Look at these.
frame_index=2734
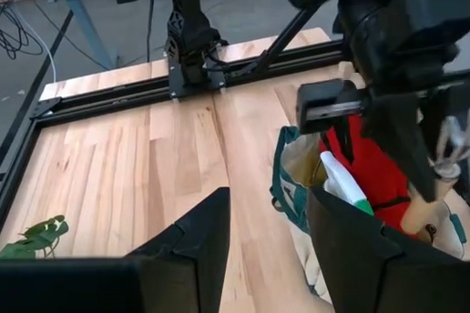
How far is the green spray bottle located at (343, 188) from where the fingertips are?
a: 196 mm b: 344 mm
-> a
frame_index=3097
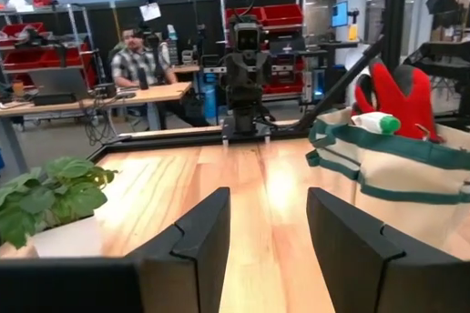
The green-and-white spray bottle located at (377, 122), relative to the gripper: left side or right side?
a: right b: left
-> a
